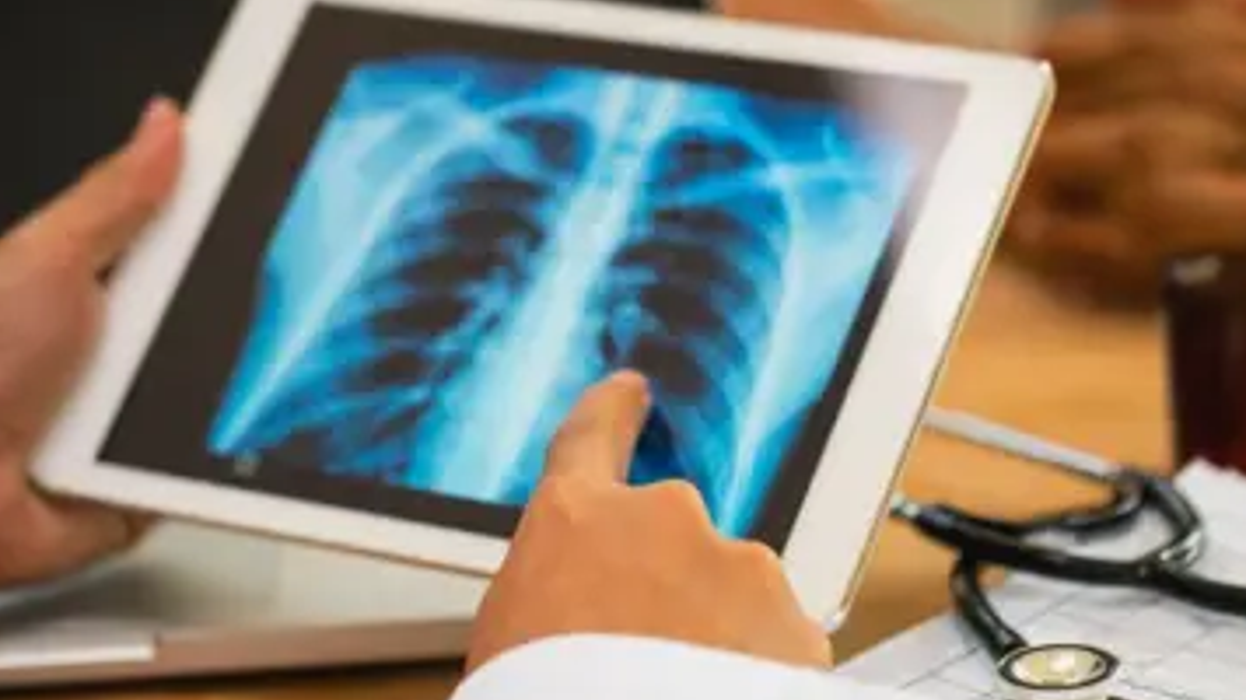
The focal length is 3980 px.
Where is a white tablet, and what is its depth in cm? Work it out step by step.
Position in the image: (540, 267)
Edge pixels: (106, 323), (1002, 211)
Apparent size = sqrt((1002 - 106)^2 + (323 - 211)^2) = 903 px
Actual size ≈ 27.6 cm
Distance = focal length * actual size / apparent size = 3980 * 27.6 / 903 = 121.6 cm
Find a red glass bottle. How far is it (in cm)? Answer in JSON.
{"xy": [1237, 362], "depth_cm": 132.6}
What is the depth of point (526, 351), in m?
1.206
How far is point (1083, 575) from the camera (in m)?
1.175
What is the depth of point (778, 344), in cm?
117.3
